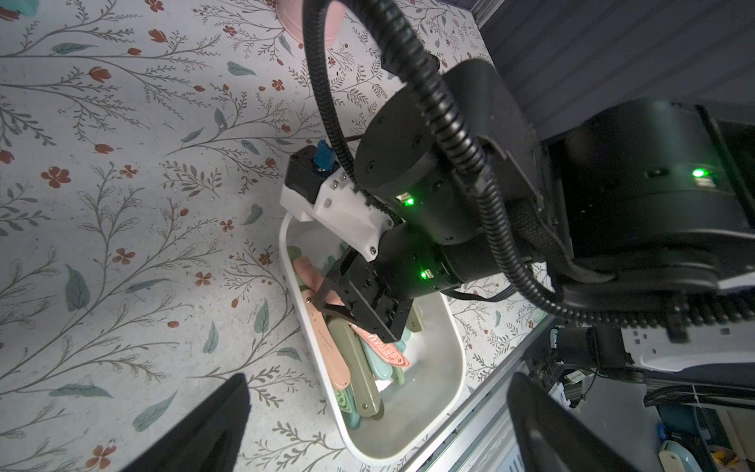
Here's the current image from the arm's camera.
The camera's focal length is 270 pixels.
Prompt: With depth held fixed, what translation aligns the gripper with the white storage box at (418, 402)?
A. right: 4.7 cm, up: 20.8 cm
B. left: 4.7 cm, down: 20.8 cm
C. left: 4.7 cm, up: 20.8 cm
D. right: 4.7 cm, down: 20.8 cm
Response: D. right: 4.7 cm, down: 20.8 cm

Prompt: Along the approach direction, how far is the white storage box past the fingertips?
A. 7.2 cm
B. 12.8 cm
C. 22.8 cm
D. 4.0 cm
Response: B. 12.8 cm

